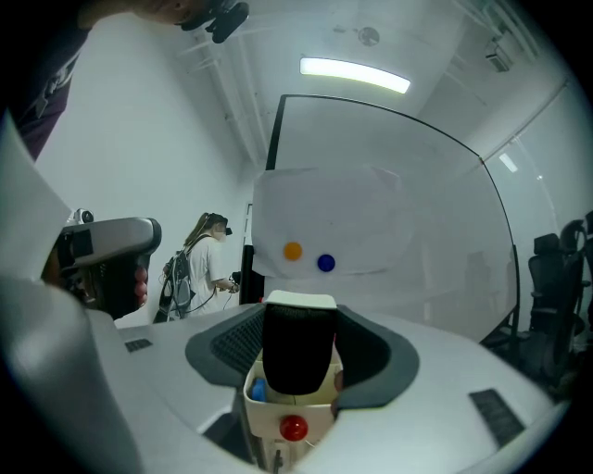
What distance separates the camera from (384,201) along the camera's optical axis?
9.54 inches

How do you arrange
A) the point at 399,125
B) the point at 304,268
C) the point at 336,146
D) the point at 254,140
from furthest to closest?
1. the point at 254,140
2. the point at 399,125
3. the point at 336,146
4. the point at 304,268

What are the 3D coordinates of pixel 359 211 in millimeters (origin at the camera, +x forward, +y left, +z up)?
(245, -115, 47)

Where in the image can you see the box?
[289, 407]

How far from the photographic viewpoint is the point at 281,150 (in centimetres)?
30.2

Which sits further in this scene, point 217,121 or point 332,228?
point 217,121

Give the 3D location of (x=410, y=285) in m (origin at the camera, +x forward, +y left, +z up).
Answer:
(0.215, -0.214, -0.093)

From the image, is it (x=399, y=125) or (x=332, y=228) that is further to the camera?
(x=399, y=125)

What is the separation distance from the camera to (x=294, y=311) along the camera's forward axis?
92mm

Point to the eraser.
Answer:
(299, 350)

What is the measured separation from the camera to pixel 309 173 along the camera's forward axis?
267mm

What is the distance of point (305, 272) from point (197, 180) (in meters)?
2.193

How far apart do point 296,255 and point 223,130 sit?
294.7 cm

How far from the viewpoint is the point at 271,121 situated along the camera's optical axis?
216.2 centimetres

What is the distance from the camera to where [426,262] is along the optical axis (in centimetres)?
22.5

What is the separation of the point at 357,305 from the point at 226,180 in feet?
9.503

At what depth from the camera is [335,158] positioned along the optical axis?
0.290 m

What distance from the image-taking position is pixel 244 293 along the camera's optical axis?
8.29 inches

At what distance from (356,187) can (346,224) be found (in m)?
0.079
